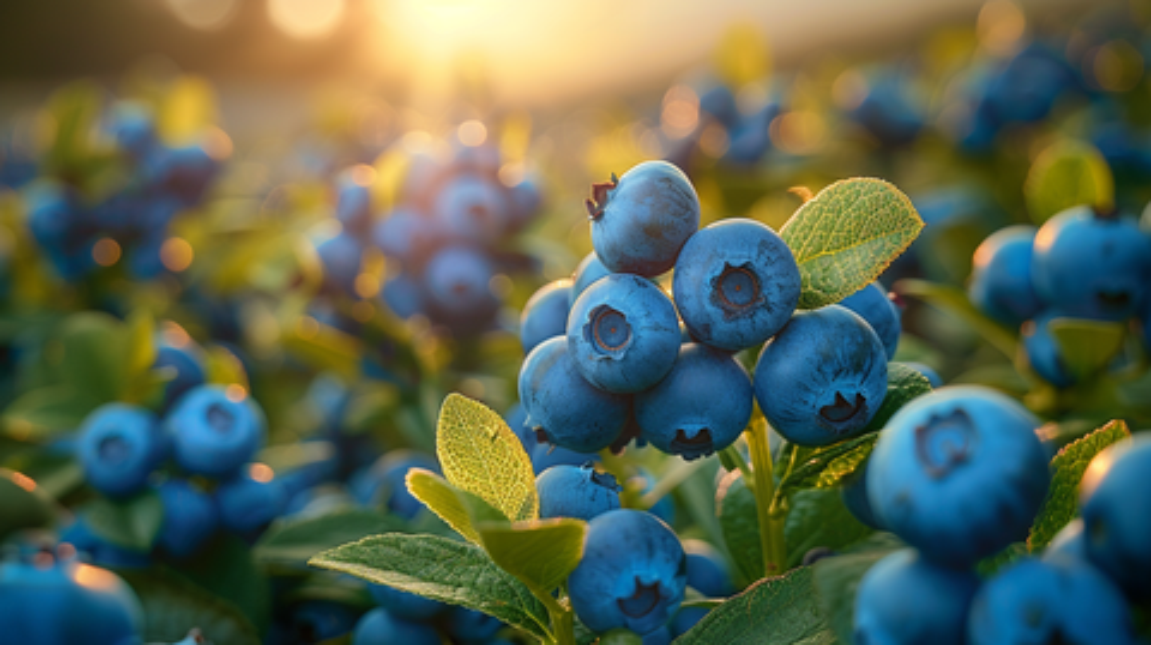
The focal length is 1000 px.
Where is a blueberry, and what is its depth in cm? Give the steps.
Location: (960, 473)
Opposite edges: (883, 523), (1039, 423)
Span in pixels = sqrt((1039 - 883)^2 + (523 - 423)^2) = 185 px
Actual span: about 1.7 cm
Distance from the camera = focal length * actual span / span in pixels = 1000 * 1.7 / 185 = 9.2 cm
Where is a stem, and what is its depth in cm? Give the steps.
Location: (766, 499)
Opposite edges: (756, 423), (775, 574)
Span in pixels = sqrt((775 - 756)^2 + (574 - 423)^2) = 152 px
Actual span: about 1.9 cm
Distance from the camera = focal length * actual span / span in pixels = 1000 * 1.9 / 152 = 12.5 cm
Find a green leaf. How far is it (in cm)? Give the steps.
Location: (442, 576)
Opposite edges: (315, 557), (545, 607)
Span in pixels = sqrt((545 - 315)^2 + (607 - 557)^2) = 235 px
Actual span: about 2.8 cm
Distance from the camera = focal length * actual span / span in pixels = 1000 * 2.8 / 235 = 11.9 cm
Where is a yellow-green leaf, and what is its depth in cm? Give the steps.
Location: (847, 238)
Opposite edges: (799, 296), (902, 193)
Span in pixels = sqrt((902 - 799)^2 + (296 - 193)^2) = 146 px
Actual span: about 1.7 cm
Distance from the camera = focal length * actual span / span in pixels = 1000 * 1.7 / 146 = 11.6 cm
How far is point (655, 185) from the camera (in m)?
0.114
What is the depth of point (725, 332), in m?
0.110
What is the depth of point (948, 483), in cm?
8.9
